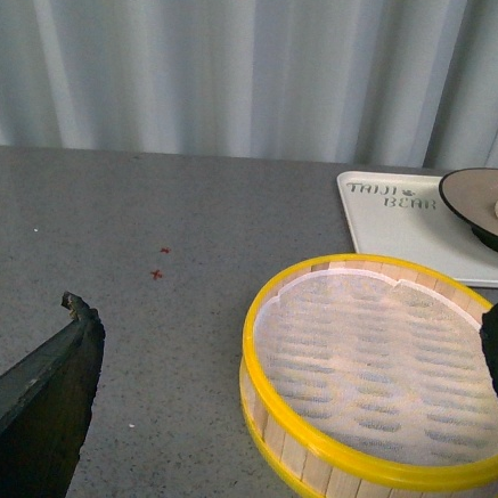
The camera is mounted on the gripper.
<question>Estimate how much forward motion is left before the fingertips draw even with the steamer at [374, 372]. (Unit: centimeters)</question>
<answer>18.3 cm</answer>
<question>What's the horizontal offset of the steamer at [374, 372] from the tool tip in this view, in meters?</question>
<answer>right by 0.093 m</answer>
